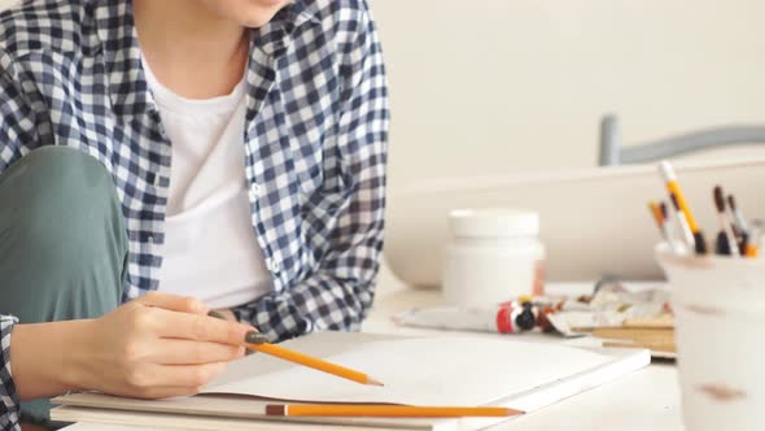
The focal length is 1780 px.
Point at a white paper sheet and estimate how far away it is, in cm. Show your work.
Location: (409, 371)
Endpoints: (202, 391), (607, 360)
Apparent size = √((607 - 202)² + (391 - 360)²) = 406 px
Physical size ≈ 29.6 cm
Depth = focal length · physical size / apparent size = 1780 · 29.6 / 406 = 129.8 cm
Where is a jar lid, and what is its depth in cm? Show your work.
Location: (494, 222)
Endpoints: (450, 221), (538, 223)
Apparent size = √((538 - 450)² + (223 - 221)²) = 88 px
Physical size ≈ 8.7 cm
Depth = focal length · physical size / apparent size = 1780 · 8.7 / 88 = 176.0 cm
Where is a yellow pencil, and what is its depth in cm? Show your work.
Location: (380, 412)
Endpoints: (266, 409), (523, 412)
Apparent size = √((523 - 266)² + (412 - 409)²) = 257 px
Physical size ≈ 17.0 cm
Depth = focal length · physical size / apparent size = 1780 · 17.0 / 257 = 117.7 cm
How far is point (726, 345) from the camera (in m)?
1.069
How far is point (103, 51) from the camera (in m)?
1.643
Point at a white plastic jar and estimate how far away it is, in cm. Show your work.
Location: (493, 257)
Endpoints: (444, 292), (538, 223)
Apparent size = √((538 - 444)² + (292 - 223)²) = 117 px
Physical size ≈ 11.7 cm
Depth = focal length · physical size / apparent size = 1780 · 11.7 / 117 = 178.0 cm
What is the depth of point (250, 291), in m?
1.692
